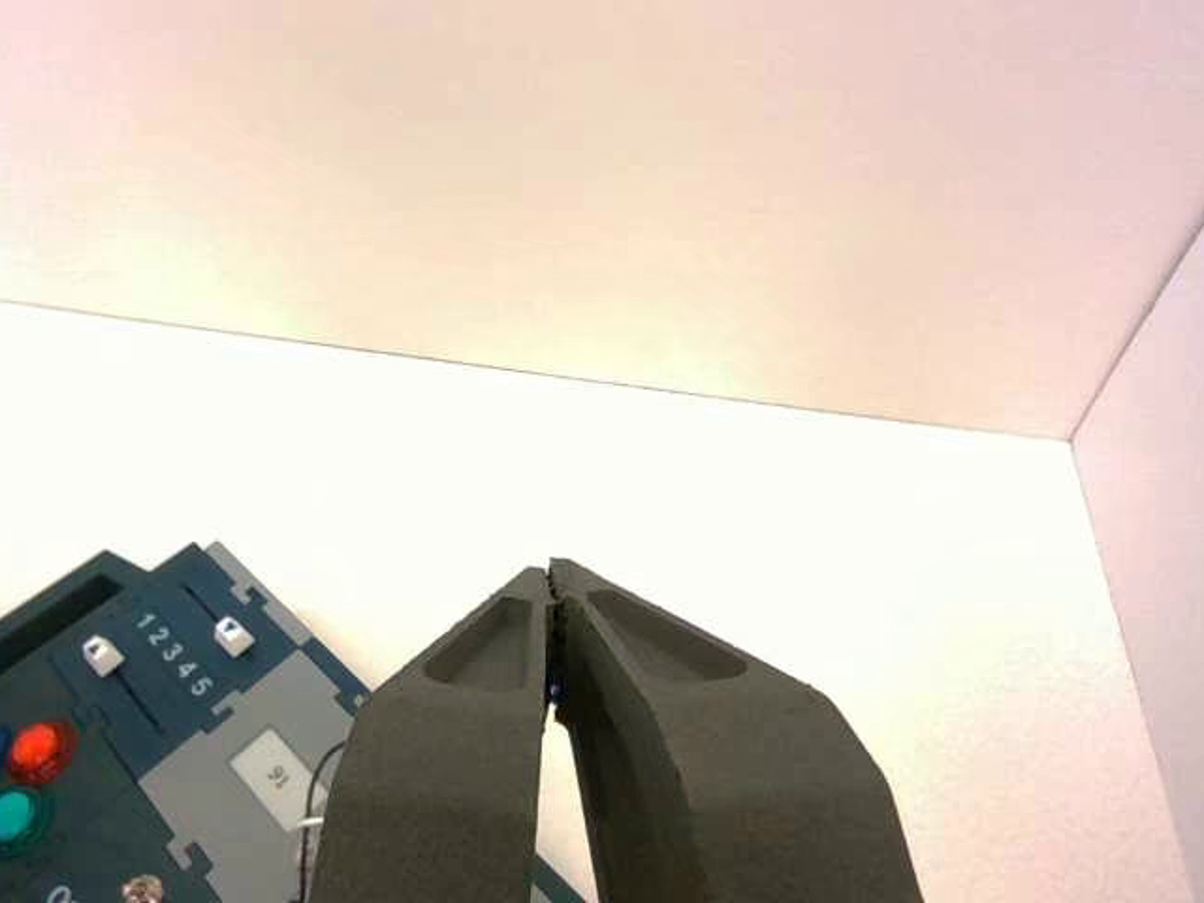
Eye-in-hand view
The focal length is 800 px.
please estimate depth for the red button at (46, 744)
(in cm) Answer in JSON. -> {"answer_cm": 40.0}
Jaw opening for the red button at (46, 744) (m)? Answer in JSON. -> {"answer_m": 0.030}
